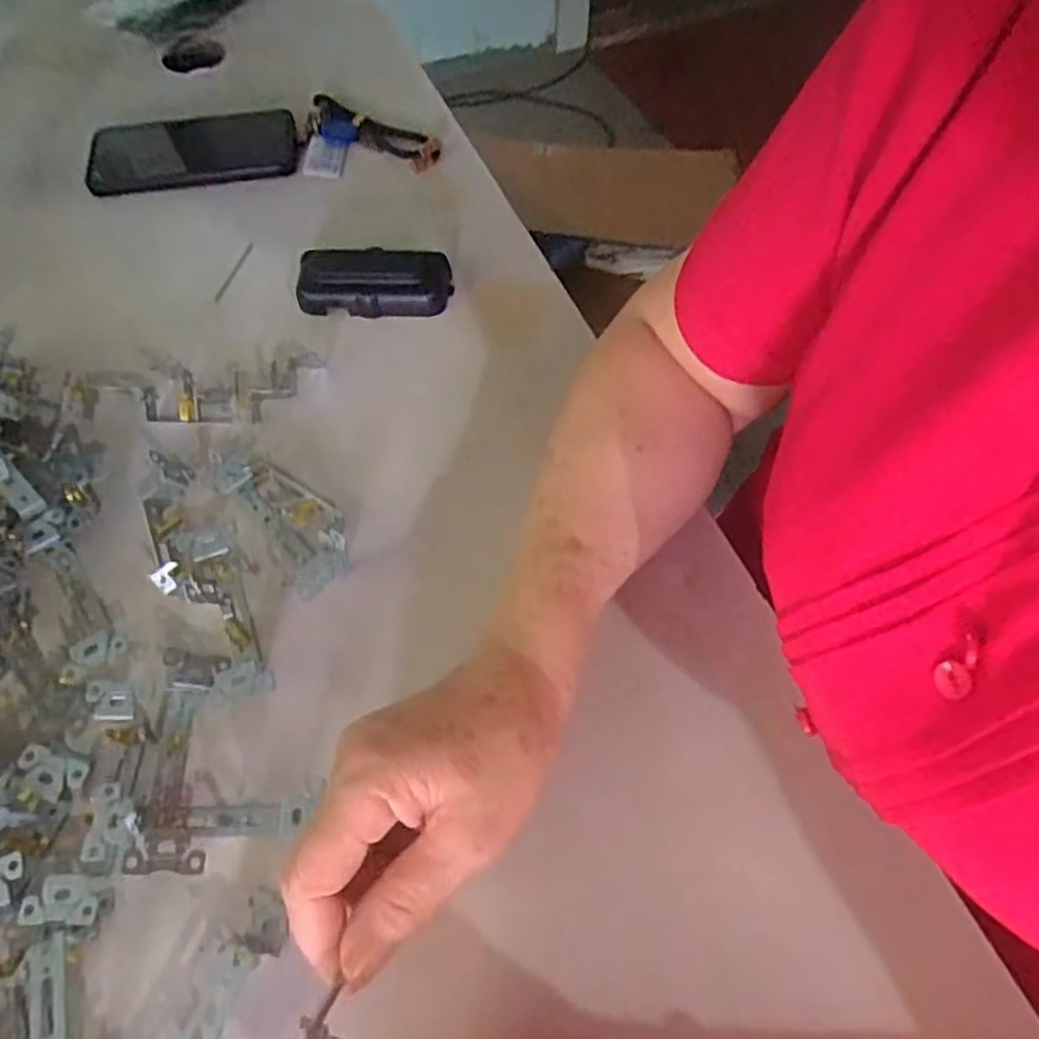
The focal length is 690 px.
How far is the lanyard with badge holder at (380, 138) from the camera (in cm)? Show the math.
Edges: (307, 115), (441, 152)
Physical size ≈ 11.8 cm
Size in pixels = √((441 - 307)² + (152 - 115)²) = 139 px
Depth = focal length · physical size / size in pixels = 690 · 11.8 / 139 = 58.6 cm
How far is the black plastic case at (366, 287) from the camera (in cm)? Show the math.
Edges: (296, 285), (453, 285)
Physical size ≈ 11.4 cm
Size in pixels = 453 - 296 = 157 px
Depth = focal length · physical size / size in pixels = 690 · 11.4 / 157 = 50.1 cm
